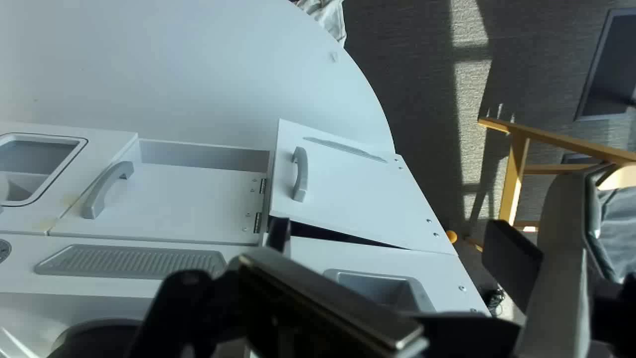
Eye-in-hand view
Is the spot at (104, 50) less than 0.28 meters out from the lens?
No.
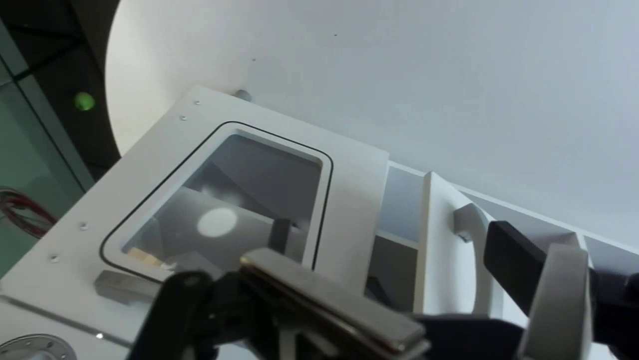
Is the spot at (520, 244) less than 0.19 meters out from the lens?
Yes.
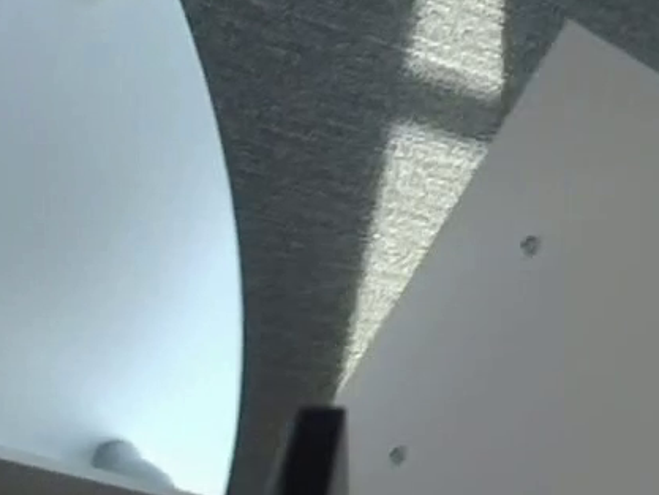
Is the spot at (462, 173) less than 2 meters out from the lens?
Yes.
